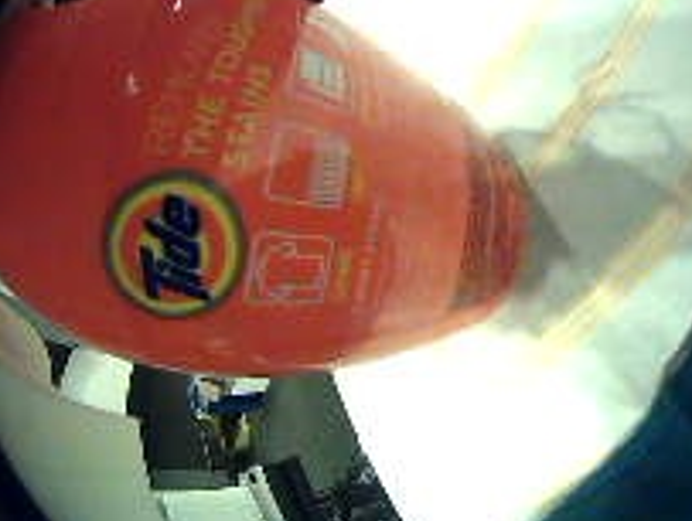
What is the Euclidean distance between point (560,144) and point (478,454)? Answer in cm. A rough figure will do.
about 17 centimetres
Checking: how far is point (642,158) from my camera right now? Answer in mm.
about 52 millimetres
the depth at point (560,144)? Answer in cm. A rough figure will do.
about 9 centimetres
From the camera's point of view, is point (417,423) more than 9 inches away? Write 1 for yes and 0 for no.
0
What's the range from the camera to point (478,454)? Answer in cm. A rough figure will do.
about 11 centimetres
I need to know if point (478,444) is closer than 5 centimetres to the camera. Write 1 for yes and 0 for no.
0
